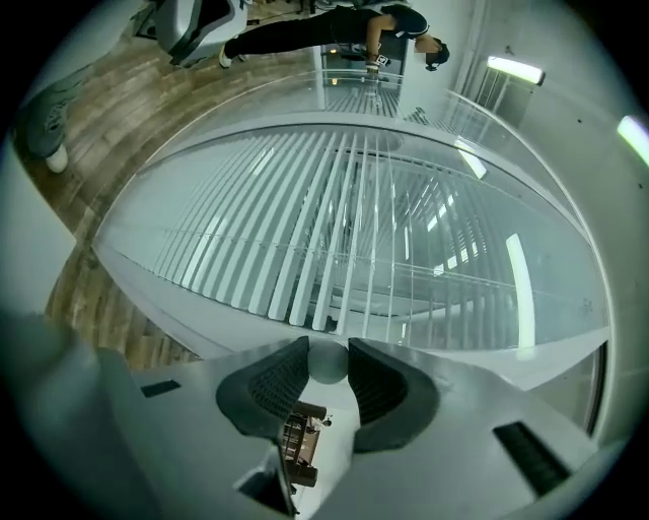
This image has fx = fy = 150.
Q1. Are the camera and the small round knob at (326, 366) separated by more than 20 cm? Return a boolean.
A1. false

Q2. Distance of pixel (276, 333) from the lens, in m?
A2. 0.11 m

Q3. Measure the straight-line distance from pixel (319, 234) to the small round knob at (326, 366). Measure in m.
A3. 0.13 m

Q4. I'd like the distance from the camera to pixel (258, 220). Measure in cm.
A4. 19 cm

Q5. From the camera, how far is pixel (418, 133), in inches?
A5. 10 in

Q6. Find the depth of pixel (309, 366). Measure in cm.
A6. 10 cm

